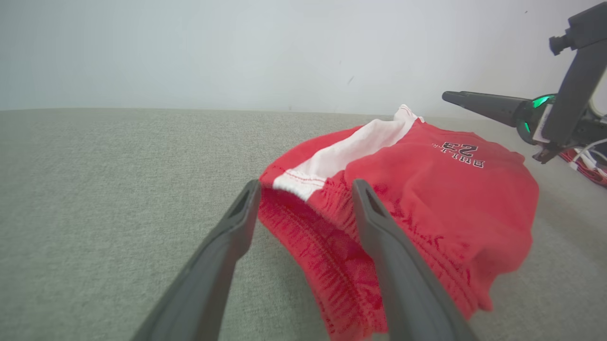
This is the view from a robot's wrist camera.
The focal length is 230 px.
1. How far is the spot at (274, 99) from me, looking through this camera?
0.459 m.
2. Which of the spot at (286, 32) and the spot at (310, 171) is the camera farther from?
The spot at (286, 32).
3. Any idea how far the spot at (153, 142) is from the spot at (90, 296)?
0.139 m.
